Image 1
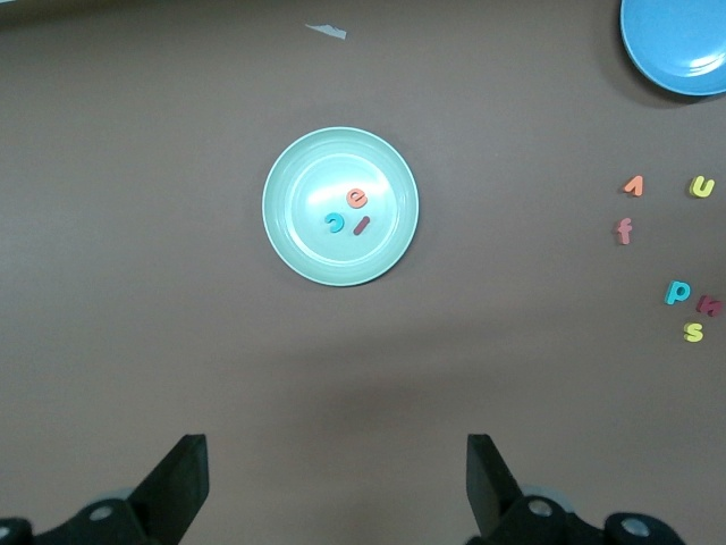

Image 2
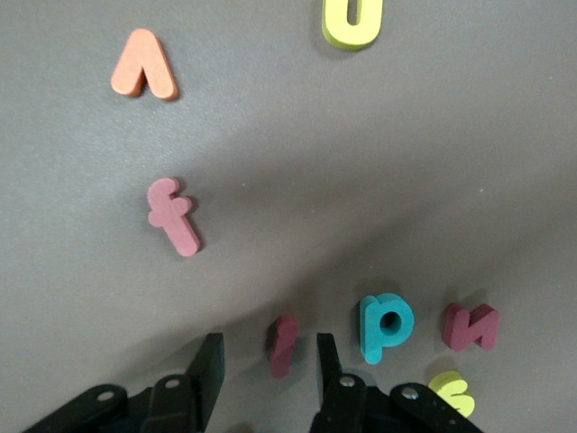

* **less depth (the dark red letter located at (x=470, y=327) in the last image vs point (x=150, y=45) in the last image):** Point (x=150, y=45) in the last image.
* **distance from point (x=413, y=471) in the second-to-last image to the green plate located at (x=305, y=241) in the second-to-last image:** 348 millimetres.
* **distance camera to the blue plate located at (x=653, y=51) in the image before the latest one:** 535 millimetres.
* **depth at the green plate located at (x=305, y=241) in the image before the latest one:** 571 millimetres.
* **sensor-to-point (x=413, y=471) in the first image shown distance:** 604 millimetres.
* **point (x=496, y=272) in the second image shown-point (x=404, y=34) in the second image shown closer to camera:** Point (x=404, y=34) in the second image shown.
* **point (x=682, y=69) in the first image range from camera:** 537 millimetres.
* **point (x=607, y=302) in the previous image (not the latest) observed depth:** 574 millimetres.
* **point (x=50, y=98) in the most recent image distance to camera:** 133 millimetres.
